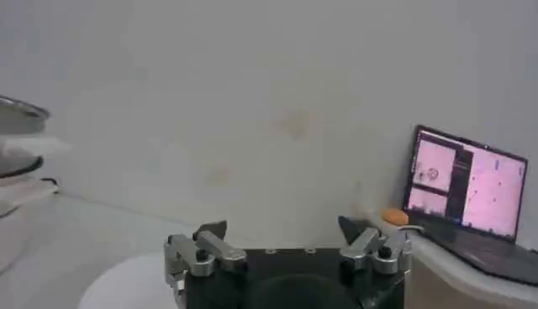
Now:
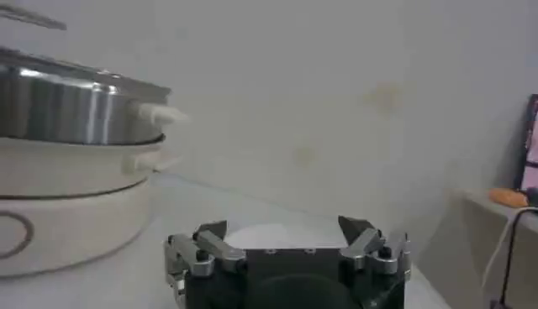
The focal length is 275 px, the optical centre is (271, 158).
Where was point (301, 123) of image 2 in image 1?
[213, 145]
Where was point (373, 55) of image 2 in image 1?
[282, 82]
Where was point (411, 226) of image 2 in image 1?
[319, 242]
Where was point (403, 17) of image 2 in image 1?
[309, 48]
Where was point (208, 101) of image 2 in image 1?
[116, 119]
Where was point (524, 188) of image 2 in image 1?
[409, 207]
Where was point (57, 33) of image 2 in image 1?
out of view
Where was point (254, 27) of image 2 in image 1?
[165, 47]
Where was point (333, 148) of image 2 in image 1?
[245, 169]
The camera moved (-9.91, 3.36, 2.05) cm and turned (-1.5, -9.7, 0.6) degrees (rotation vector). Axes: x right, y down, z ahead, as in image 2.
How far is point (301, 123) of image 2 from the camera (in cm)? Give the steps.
In image 1: (213, 145)
Lens distortion: small
With the camera's turn undone = (213, 145) rotated by (1.5, 9.7, -0.6) degrees = (260, 138)
Shift in x = 260 - 301 = -41 px
Pixels from centre = 260 - 271 = -11 px
Depth = (focal length * move right - pixels from centre * move ahead) / shift = (275 * (-9.91) - (-11) * 2.05) / (-41) = (-2725.25 - (-22.55)) / (-41) = -2702.7 / (-41) = 65.9 cm
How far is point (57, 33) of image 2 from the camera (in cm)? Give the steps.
In image 1: out of view, so can't triangulate
Depth ≈ 66.6 cm
